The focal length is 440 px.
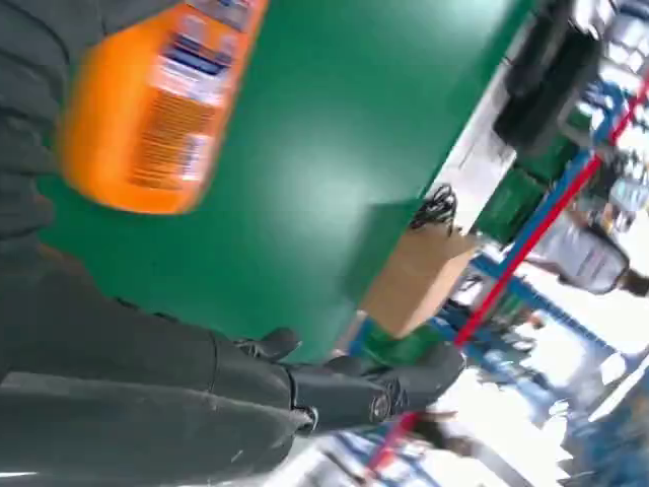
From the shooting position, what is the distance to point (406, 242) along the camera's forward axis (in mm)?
846

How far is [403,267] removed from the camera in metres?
0.845

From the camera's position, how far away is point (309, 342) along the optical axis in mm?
817

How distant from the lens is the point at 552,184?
201.8 cm

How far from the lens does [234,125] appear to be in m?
0.393

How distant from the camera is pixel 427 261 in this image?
820 millimetres

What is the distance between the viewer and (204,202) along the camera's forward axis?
0.420 metres
